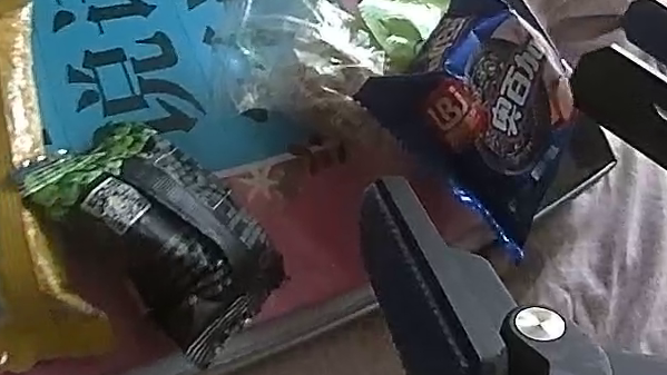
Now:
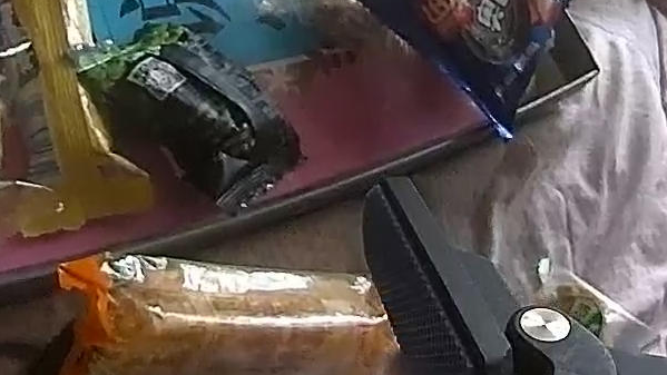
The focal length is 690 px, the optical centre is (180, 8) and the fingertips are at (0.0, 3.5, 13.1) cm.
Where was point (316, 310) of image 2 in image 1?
out of view
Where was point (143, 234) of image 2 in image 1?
out of view
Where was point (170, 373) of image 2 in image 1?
out of view
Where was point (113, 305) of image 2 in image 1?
out of view
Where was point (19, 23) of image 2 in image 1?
out of view
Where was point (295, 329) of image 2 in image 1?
out of view
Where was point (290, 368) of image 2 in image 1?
out of view
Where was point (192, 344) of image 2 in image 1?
out of view
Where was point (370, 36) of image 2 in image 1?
[366, 137]
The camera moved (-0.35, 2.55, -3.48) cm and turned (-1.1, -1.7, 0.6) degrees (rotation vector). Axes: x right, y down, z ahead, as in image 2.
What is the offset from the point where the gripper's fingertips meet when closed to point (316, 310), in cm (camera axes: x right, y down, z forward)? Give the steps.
In image 1: out of view, so can't triangulate
Estimated depth ≈ 16.7 cm
Right of the camera ≈ 3.6 cm
Down from the camera ≈ 8.0 cm
From the fingertips = (right, down, depth) - fingertips = (3.6, 8.0, 16.7) - (0.0, 3.5, 13.1) = (3.6, 4.5, 3.6) cm
If I closed now, would that point be between the fingertips? no
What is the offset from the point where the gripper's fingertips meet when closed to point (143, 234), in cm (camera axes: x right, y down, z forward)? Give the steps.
In image 1: out of view, so can't triangulate
Estimated depth ≈ 19.9 cm
Right of the camera ≈ -1.1 cm
Down from the camera ≈ 6.8 cm
From the fingertips = (right, down, depth) - fingertips = (-1.1, 6.8, 19.9) - (0.0, 3.5, 13.1) = (-1.1, 3.3, 6.8) cm
If I closed now, would that point be between the fingertips? no
